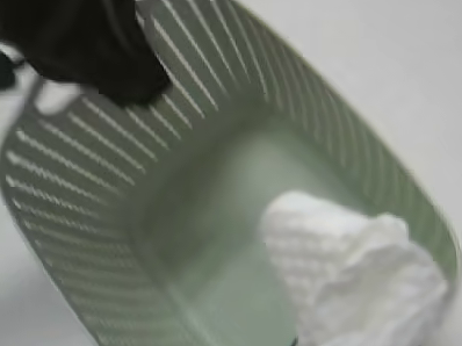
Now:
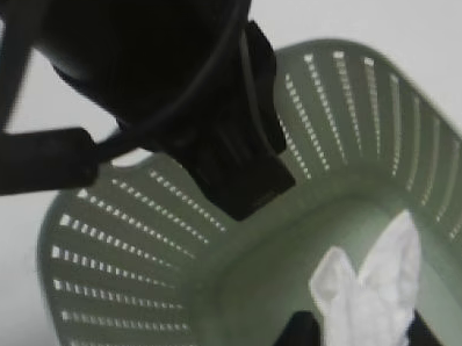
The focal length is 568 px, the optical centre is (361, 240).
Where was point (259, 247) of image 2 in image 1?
[167, 164]
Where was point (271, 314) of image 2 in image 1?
[186, 212]
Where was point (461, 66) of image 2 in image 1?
out of view
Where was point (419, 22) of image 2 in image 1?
out of view
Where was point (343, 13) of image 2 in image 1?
out of view
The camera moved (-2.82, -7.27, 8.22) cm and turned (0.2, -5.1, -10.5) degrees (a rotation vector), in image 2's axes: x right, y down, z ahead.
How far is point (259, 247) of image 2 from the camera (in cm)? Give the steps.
In image 1: (167, 164)
Lens distortion: small
Corrected for the turn = (167, 164) rotated by (-0.2, 5.1, 10.5) degrees = (238, 139)
Shift in y = 139 - 247 = -108 px
Pixels from centre = 139 - 240 = -101 px
Depth = (focal length * move down - pixels from centre * move ahead) / shift = (568 * (-7.27) - (-101) * 8.22) / (-108) = (-4129.36 - (-830.22)) / (-108) = -3299.14 / (-108) = 30.5 cm
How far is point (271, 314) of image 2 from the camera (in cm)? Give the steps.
In image 1: (186, 212)
Lens distortion: small
Corrected for the turn = (186, 212) rotated by (-0.2, 5.1, 10.5) degrees = (247, 188)
Shift in y = 188 - 314 = -126 px
Pixels from centre = 188 - 240 = -52 px
Depth = (focal length * move down - pixels from centre * move ahead) / shift = (568 * (-7.27) - (-52) * 8.22) / (-126) = (-4129.36 - (-427.44)) / (-126) = -3701.92 / (-126) = 29.4 cm
